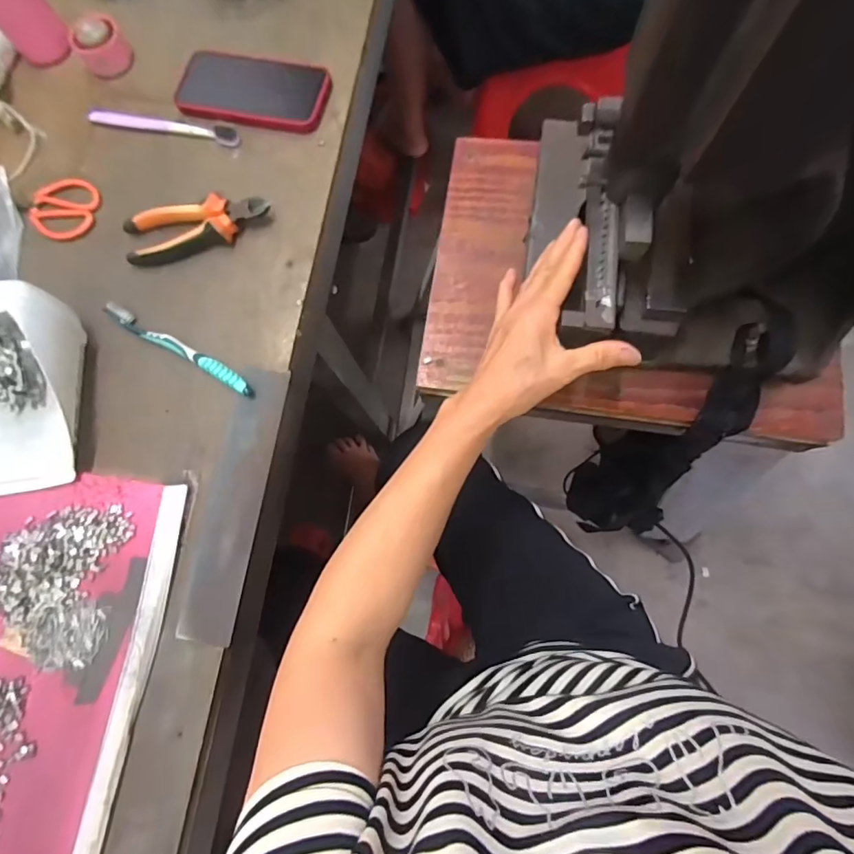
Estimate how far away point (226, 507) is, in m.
0.434
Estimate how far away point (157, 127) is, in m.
0.532
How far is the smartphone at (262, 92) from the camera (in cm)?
53.3
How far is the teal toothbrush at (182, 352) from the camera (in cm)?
46.6
